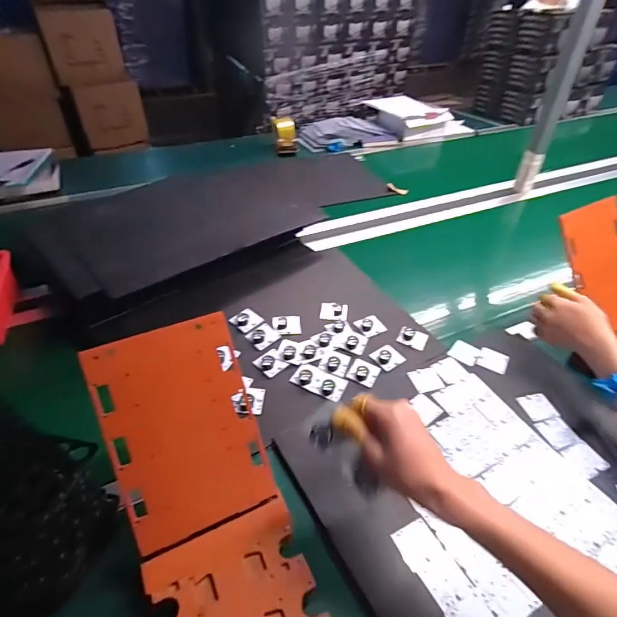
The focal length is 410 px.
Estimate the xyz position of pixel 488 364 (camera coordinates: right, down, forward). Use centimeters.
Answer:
(31.1, 9.7, 70.5)

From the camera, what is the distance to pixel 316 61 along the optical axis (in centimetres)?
215.9

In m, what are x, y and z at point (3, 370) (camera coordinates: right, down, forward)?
(-0.558, 0.114, 0.745)

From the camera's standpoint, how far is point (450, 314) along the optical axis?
1.45m

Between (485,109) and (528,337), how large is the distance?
138.2 cm

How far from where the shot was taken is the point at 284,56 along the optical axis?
2.08 meters

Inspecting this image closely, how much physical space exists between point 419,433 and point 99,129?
2433 mm

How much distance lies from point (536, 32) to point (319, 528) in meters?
1.81

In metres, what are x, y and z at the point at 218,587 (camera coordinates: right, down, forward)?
(-0.096, 0.296, 0.433)

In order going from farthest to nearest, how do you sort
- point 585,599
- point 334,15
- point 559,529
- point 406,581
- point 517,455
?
point 334,15 > point 517,455 > point 559,529 > point 406,581 > point 585,599

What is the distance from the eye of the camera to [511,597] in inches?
17.79

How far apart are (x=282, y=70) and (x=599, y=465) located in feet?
7.22

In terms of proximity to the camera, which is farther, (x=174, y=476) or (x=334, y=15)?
(x=334, y=15)

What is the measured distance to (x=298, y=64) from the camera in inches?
84.11

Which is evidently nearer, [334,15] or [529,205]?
[529,205]

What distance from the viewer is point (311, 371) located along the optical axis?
678 millimetres

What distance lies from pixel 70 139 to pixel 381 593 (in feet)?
8.58

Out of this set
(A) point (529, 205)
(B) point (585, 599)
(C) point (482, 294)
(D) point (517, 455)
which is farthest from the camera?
(C) point (482, 294)

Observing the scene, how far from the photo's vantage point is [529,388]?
2.212 ft

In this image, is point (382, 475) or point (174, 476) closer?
point (382, 475)

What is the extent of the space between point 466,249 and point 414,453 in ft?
4.54

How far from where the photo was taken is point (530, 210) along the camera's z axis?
1415 mm

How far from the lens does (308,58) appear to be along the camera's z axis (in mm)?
2133
